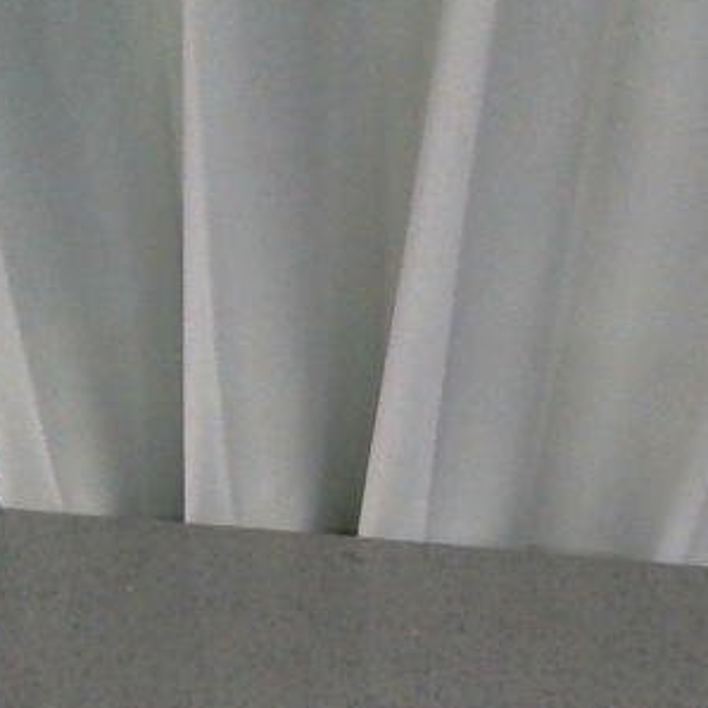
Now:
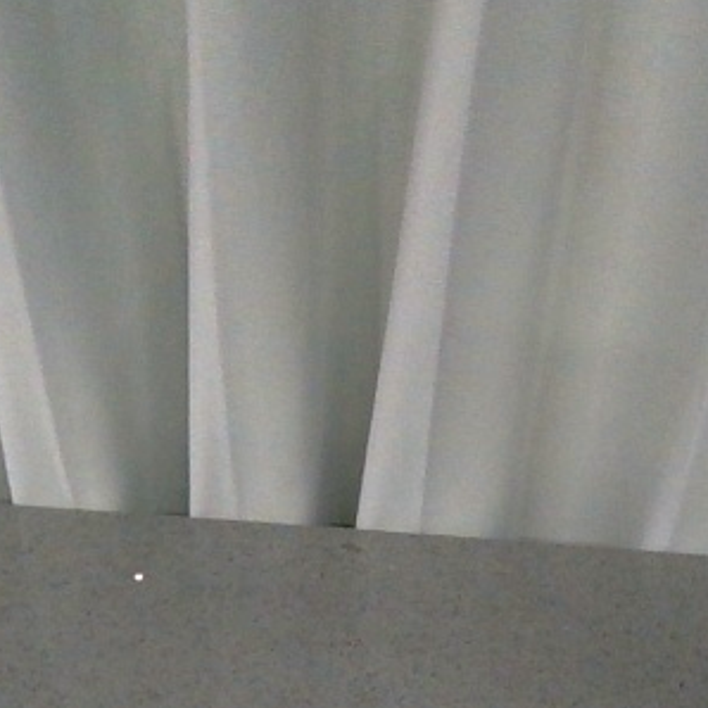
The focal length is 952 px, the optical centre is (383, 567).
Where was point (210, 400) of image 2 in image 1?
[205, 402]
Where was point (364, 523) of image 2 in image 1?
[366, 531]
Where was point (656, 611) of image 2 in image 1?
[672, 629]
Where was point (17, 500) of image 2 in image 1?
[5, 503]
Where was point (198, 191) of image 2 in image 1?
[192, 183]
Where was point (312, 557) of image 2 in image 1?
[311, 567]
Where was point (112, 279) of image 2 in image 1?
[103, 274]
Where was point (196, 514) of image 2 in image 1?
[190, 519]
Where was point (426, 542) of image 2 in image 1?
[431, 552]
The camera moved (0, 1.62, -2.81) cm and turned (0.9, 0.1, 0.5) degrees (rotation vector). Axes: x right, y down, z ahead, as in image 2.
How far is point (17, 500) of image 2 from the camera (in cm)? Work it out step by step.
Same point in image 1: (5, 503)
Lens distortion: small
Corrected for the turn = (5, 503) rotated by (-0.9, -0.1, -0.5) degrees = (3, 521)
Parallax in y = 521 − 500 = 21 px
Pixels from centre = 521 − 567 = -46 px
Depth = (focal length × move down − pixels from centre × move ahead) ÷ parallax = (952 × 1.62 − (-46) × (-2.81)) ÷ 21 = (1542.24 − 129.26) ÷ 21 = 1412.98 ÷ 21 = 67.3 cm
